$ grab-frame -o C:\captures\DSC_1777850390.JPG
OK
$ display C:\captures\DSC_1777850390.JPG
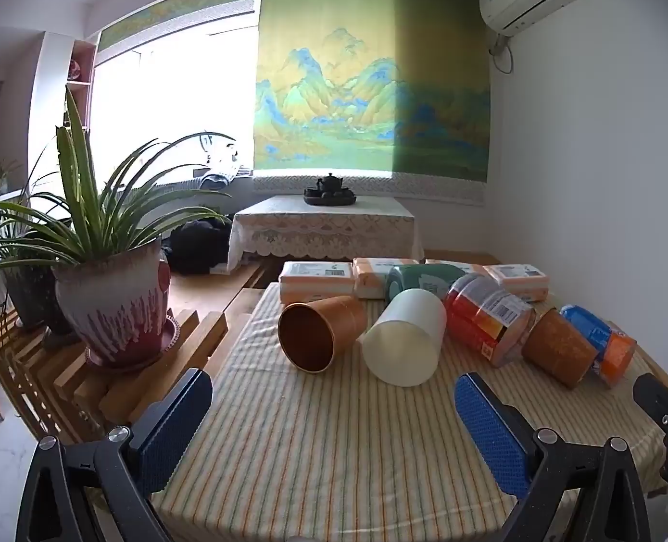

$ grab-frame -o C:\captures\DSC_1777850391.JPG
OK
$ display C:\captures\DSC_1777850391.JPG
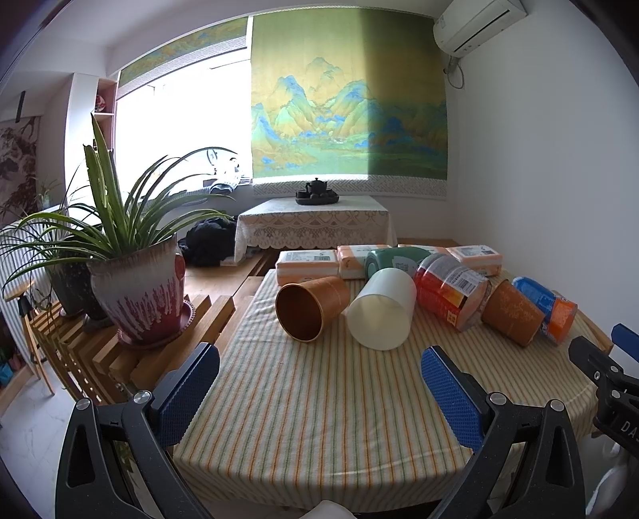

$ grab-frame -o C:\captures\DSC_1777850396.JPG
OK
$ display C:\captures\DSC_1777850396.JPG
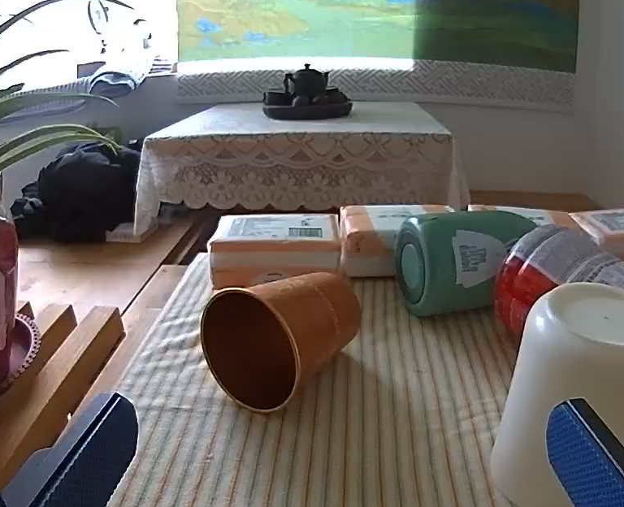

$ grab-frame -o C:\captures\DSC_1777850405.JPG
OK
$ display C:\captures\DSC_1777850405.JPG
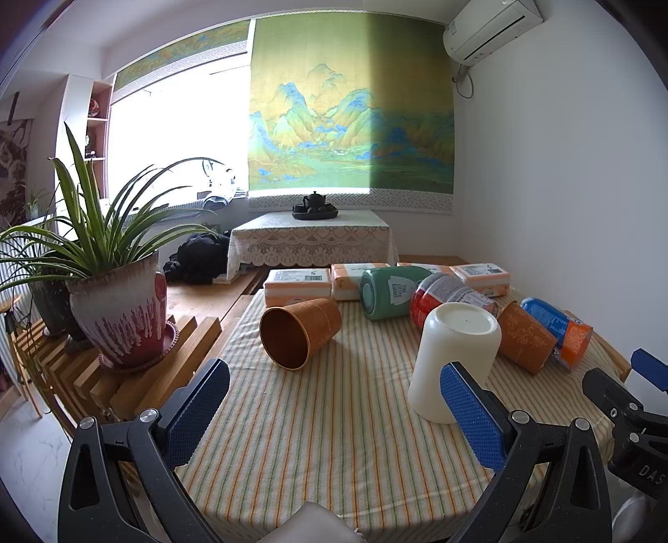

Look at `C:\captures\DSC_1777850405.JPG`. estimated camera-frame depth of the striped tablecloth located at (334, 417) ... 0.218 m
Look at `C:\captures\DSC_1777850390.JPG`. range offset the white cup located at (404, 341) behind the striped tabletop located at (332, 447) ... 0.053 m
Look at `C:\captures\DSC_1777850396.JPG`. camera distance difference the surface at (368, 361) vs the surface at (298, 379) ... 0.071 m
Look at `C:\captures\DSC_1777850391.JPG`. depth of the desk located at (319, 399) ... 0.216 m
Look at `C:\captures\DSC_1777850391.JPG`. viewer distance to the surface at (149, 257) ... 0.254 m
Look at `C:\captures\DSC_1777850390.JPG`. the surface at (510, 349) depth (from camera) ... 0.292 m
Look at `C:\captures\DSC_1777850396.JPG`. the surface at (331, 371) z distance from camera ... 0.320 m
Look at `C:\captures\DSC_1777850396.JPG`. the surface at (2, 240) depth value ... 0.295 m
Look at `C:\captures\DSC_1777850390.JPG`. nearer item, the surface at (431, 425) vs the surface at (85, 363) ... The surface at (431, 425)
